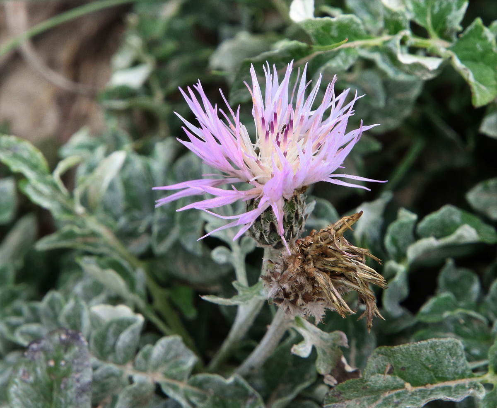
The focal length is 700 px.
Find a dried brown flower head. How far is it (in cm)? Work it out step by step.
Position in the image: (324, 275)
Edges: (266, 285), (379, 261)
Apparent span = sqrt((379 - 266)^2 + (285 - 261)^2) = 116 px
True span ≈ 2.2 cm
Distance = focal length * true span / apparent span = 700 * 2.2 / 116 = 13.3 cm
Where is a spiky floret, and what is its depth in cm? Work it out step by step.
Position in the image: (273, 148)
Edges: (156, 201), (359, 96)
Apparent span = sqrt((359 - 156)^2 + (201 - 96)^2) = 229 px
True span ≈ 4.5 cm
Distance = focal length * true span / apparent span = 700 * 4.5 / 229 = 13.8 cm
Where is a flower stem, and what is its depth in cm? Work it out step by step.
Position in the image: (266, 343)
Edges: (243, 375), (286, 316)
Apparent span = sqrt((286 - 243)^2 + (375 - 316)^2) = 73 px
True span ≈ 1.6 cm
Distance = focal length * true span / apparent span = 700 * 1.6 / 73 = 15.3 cm
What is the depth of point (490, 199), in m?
0.194
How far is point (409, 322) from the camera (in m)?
0.176
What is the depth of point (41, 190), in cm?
19.0
